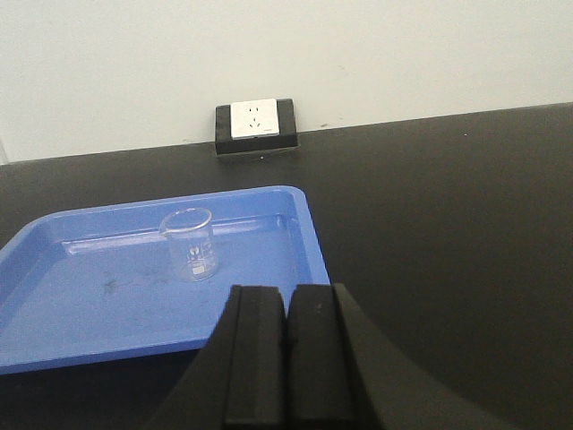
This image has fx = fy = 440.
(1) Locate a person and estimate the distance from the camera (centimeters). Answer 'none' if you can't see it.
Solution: none
(2) Depth estimate for the blue tray at (x=90, y=305), please. Reply in plain English. Answer 'none' if you can't see it.
Solution: Around 42.3cm.
(3) how far away is point (x=528, y=59) from the camera in this shot
Reply in plain English.
Solution: 82.7cm or so.
(4) Now find how far point (x=251, y=280) is from point (x=372, y=64). Reply in plain English.
Solution: Approximately 54.5cm.
(5) Find a black bench. Give the pixel, then the depth in centimeters. Answer 'none' if you can't see it.
Solution: (x=448, y=224), 49.6cm
